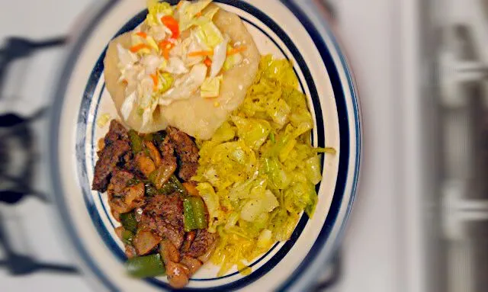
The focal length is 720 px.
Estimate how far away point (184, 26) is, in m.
0.566
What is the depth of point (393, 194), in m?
0.543
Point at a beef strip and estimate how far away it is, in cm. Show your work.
Location: (110, 155)
Opposite edges: (97, 190), (121, 124)
Size in the image = sqrt((121 - 97)**2 + (190 - 124)**2) = 70 px
Real size ~ 5.8 cm
Distance from the camera = focal length * real size / size in the image = 720 * 5.8 / 70 = 59.7 cm
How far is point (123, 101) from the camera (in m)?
0.585
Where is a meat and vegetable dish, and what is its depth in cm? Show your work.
Location: (155, 200)
Opposite edges: (113, 120), (184, 284)
Size in the image = sqrt((184 - 113)**2 + (284 - 120)**2) = 179 px
Real size ~ 14.6 cm
Distance from the camera = focal length * real size / size in the image = 720 * 14.6 / 179 = 58.7 cm
